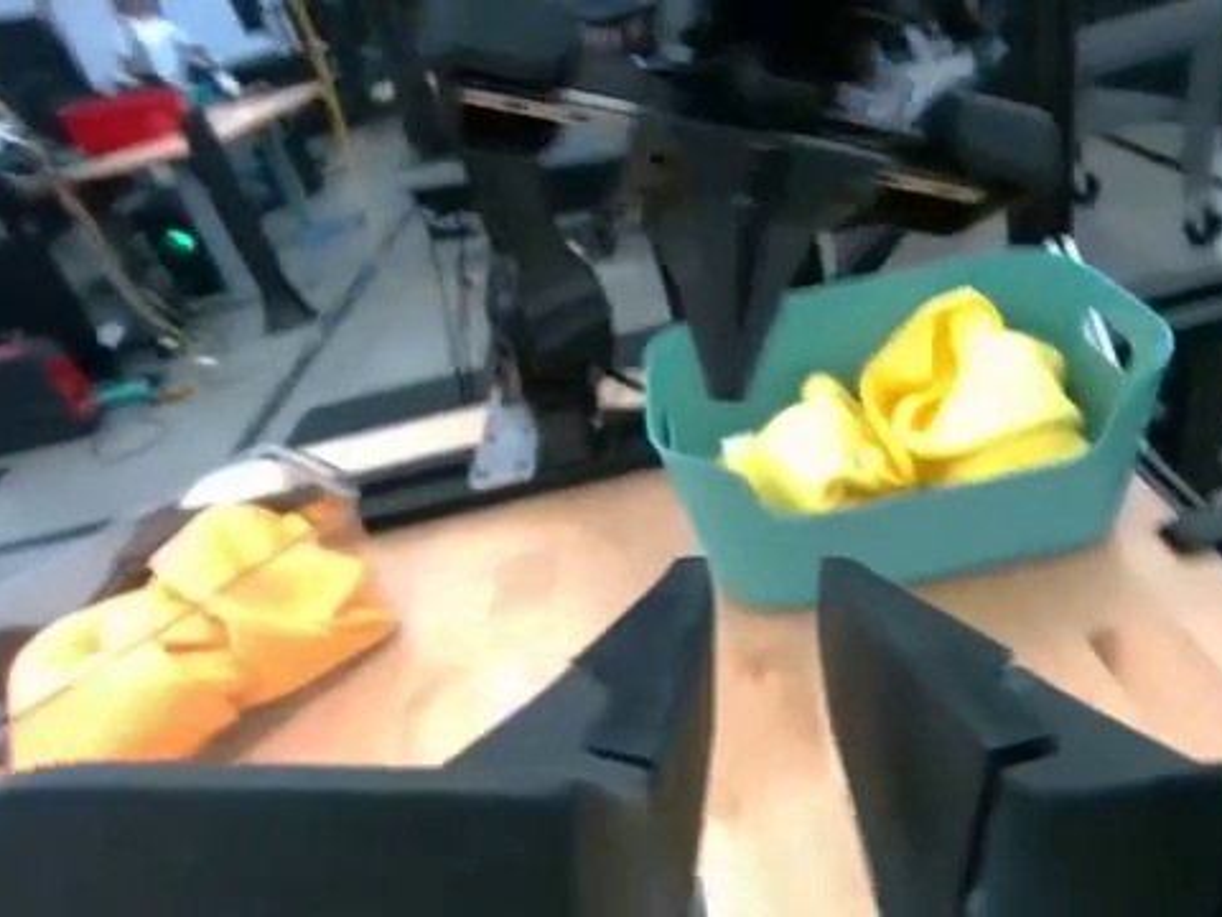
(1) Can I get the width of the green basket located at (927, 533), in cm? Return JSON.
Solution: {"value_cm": 24.6}
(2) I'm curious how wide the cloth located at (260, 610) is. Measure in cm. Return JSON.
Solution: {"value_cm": 9.5}
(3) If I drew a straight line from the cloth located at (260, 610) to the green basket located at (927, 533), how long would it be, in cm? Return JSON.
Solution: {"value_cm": 38.0}
